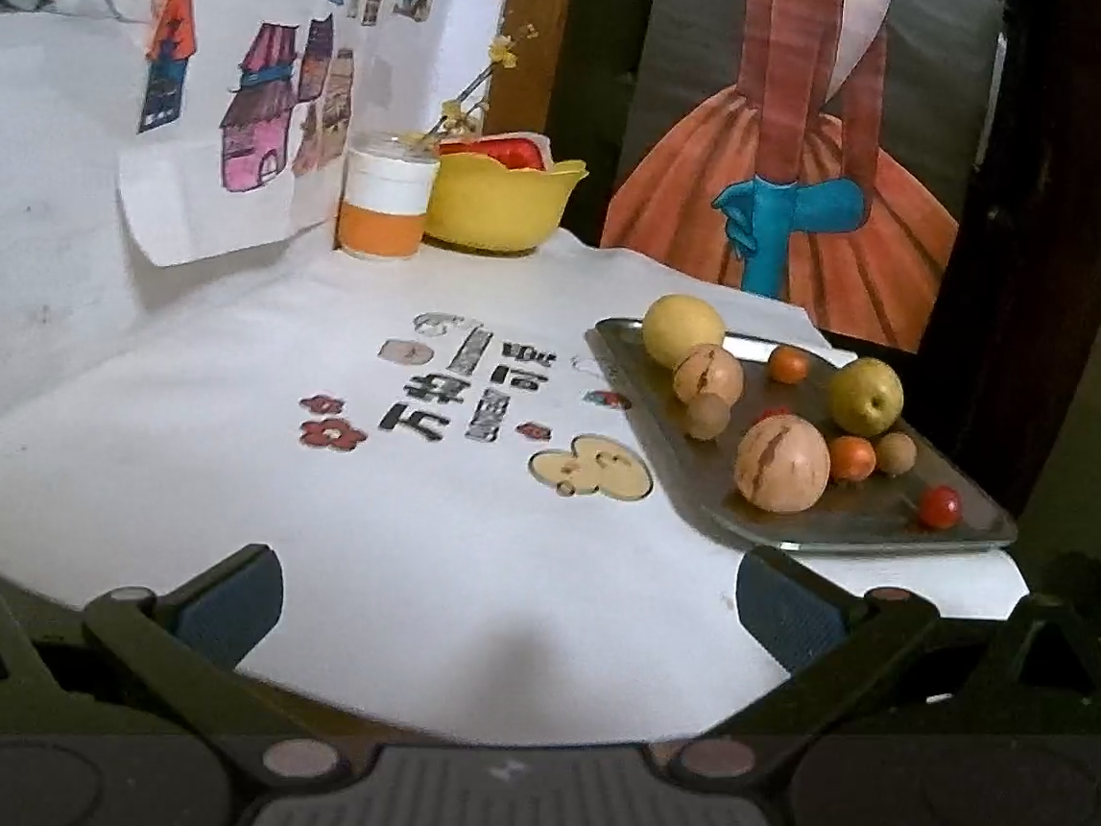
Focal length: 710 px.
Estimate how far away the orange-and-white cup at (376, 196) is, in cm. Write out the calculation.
Real size ≈ 7.6 cm
Edge pixels: (344, 191), (427, 205)
Apparent size = √((427 - 344)² + (205 - 191)²) = 84 px
Depth = focal length · real size / apparent size = 710 · 7.6 / 84 = 64.2 cm
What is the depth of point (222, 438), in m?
0.296
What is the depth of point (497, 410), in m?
0.385
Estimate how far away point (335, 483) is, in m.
0.285
